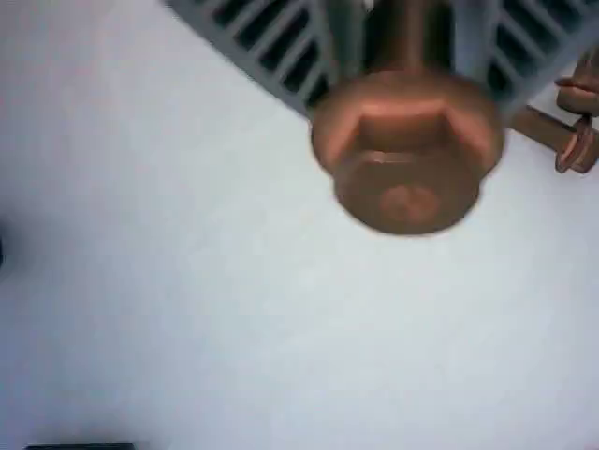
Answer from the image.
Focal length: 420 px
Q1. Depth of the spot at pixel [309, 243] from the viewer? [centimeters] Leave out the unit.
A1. 30.6

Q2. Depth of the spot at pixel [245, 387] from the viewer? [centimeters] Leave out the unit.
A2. 29.3

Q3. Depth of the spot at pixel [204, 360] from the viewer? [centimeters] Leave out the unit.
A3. 29.7

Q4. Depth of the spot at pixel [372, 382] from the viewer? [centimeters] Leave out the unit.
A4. 28.9

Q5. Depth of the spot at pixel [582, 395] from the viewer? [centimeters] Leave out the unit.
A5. 27.7

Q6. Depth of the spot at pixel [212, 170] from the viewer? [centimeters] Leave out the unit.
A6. 31.9

